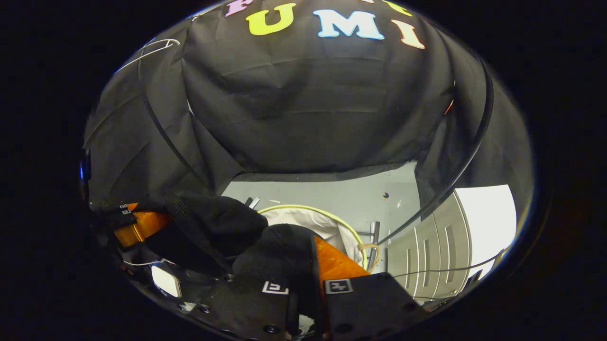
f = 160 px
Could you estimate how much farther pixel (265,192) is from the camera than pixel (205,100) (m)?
Roughly 0.460 metres
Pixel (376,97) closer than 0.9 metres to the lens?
Yes
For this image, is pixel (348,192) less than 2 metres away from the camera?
Yes
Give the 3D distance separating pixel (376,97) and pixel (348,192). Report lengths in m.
Roughly 0.718 metres
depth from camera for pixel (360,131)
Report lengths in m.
Roughly 0.822 metres
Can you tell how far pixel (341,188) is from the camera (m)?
Roughly 1.051 metres
